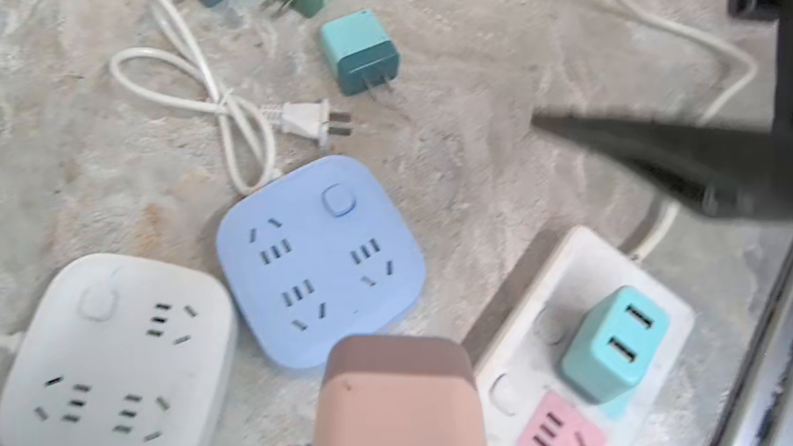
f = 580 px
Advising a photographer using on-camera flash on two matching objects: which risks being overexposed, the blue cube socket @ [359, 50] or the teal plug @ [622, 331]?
the teal plug
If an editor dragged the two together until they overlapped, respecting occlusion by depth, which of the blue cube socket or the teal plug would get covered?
the blue cube socket
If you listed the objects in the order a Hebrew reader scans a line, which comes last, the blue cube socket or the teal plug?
the blue cube socket
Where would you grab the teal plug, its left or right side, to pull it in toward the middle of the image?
left
